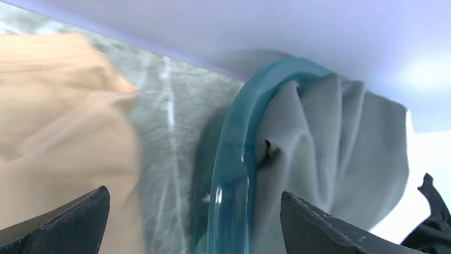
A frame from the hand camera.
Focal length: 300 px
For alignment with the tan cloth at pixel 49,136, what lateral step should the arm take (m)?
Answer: 0.092 meters to the left, more or less.
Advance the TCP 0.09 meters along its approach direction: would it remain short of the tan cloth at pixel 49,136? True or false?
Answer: false
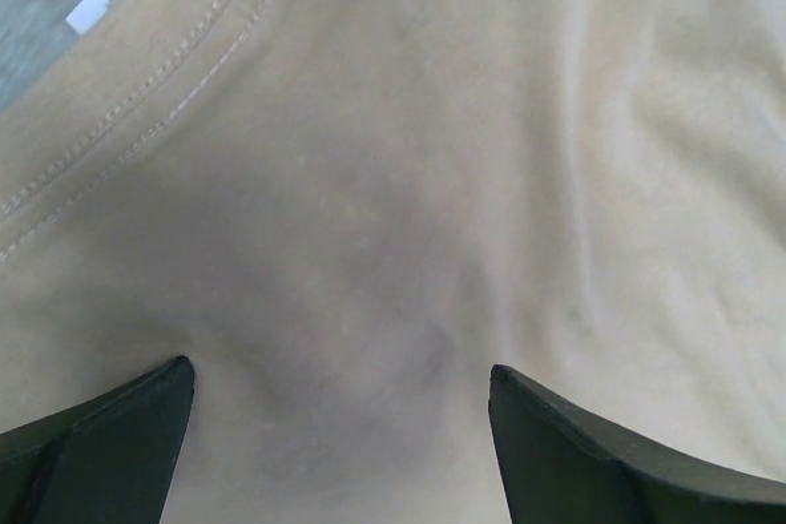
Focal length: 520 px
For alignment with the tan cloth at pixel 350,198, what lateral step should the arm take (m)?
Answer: 0.003 meters to the right, more or less.
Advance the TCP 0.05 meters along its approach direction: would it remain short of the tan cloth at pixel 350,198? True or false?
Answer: false
